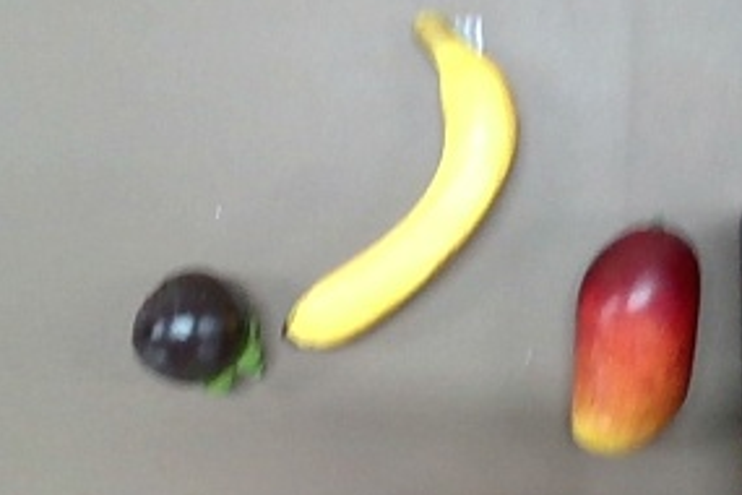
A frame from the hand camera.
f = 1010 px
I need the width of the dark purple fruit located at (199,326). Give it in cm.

About 6.8 centimetres.

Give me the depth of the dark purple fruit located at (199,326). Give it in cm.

That's 52.0 centimetres.

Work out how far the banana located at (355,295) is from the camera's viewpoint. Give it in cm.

About 52.9 centimetres from the camera.

